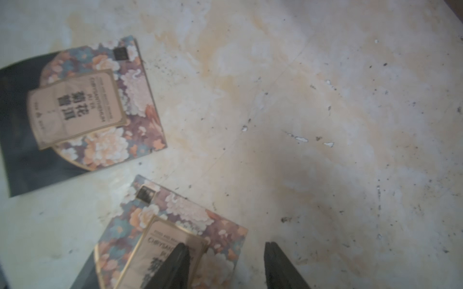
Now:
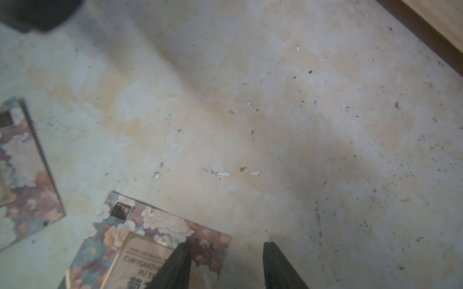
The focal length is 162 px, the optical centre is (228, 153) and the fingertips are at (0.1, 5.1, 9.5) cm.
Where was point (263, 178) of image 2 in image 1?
[335, 150]
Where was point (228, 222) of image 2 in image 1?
[301, 181]
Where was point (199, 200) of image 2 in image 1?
[279, 158]
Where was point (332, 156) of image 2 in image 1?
[396, 143]
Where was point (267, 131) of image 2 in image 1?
[342, 110]
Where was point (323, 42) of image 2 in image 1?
[399, 39]
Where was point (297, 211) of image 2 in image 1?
[361, 184]
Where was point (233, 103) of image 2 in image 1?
[315, 79]
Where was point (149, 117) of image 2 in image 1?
[242, 77]
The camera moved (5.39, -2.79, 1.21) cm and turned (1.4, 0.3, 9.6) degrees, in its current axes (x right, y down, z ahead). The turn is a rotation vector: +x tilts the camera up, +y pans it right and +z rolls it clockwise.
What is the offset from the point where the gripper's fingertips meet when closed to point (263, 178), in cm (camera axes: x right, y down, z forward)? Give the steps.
In image 1: (335, 150)
Lens distortion: small
Corrected for the turn = (335, 150) rotated by (-1.4, -0.3, -9.6) degrees = (332, 136)
Disparity in x = 332 - 263 = 69 px
Pixels from centre = 332 - 228 = 104 px
Depth = (focal length × move right - pixels from centre × move ahead) / disparity = (162 × 5.39 - 104 × 1.21) / 69 = (873.18 - 125.84) / 69 = 747.34 / 69 = 10.8 cm
Right of the camera = (x - centre x) × depth / focal length = (263 - 228) × 10.8 / 162 = 2.3 cm
Down from the camera = (y - centre y) × depth / focal length = (178 - 153) × 10.8 / 162 = 1.7 cm
Offset = (right, down, depth) - fingertips = (2.3, 1.7, 10.8) - (0.1, 5.1, 9.5) = (2.2, -3.4, 1.3) cm
If I closed now, would that point be between the fingertips? no
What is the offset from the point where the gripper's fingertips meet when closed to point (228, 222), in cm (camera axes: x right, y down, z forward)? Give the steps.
In image 1: (301, 181)
Lens distortion: small
Corrected for the turn = (301, 181) rotated by (-1.4, -0.3, -9.6) degrees = (304, 172)
Disparity in x = 304 - 228 = 76 px
Pixels from centre = 304 - 228 = 76 px
Depth = (focal length × move right - pixels from centre × move ahead) / disparity = (162 × 5.39 - 76 × 1.21) / 76 = (873.18 - 91.96) / 76 = 781.22 / 76 = 10.3 cm
Right of the camera ≈ 0.0 cm
Down from the camera ≈ 4.1 cm
Offset = (right, down, depth) - fingertips = (0.0, 4.1, 10.3) - (0.1, 5.1, 9.5) = (-0.1, -1.0, 0.8) cm
If I closed now, would that point be between the fingertips? maybe
